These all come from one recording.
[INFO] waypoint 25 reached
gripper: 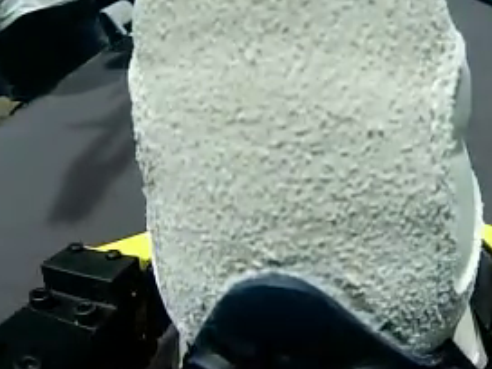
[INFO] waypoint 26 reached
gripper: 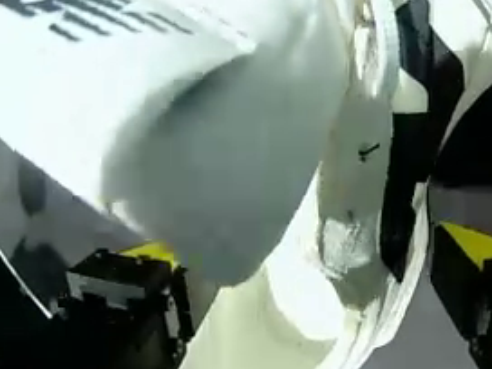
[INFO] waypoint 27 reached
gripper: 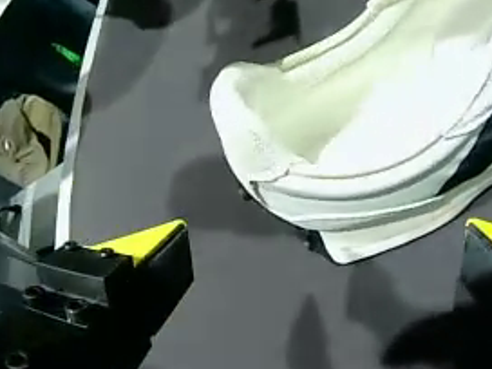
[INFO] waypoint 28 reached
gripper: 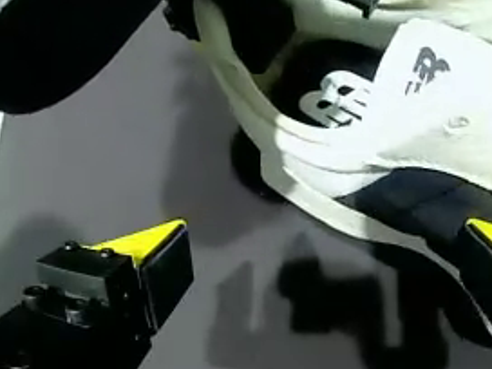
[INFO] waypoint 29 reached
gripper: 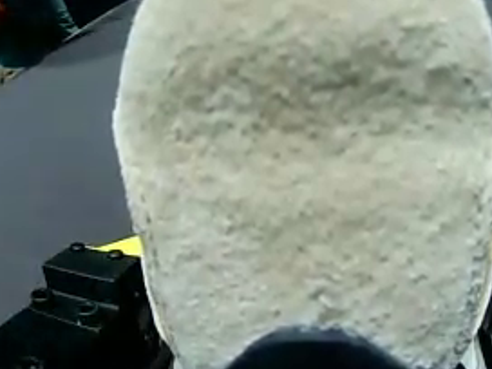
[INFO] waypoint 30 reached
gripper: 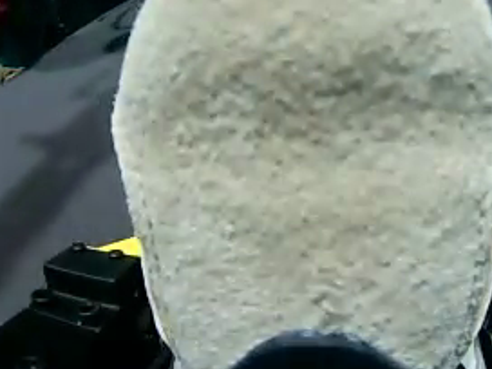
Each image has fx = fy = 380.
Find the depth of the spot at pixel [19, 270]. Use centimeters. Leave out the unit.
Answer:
16.0
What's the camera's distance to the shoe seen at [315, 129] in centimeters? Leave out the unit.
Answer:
4.9
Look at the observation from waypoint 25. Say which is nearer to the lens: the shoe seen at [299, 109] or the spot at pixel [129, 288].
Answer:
shoe seen at [299, 109]
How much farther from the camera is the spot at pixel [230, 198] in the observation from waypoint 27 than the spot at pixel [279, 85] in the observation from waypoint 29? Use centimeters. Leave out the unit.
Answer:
23.2
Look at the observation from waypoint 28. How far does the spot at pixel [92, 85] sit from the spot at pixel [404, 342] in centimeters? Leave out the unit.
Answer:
30.0
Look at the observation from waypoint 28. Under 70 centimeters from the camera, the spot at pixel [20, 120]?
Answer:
yes
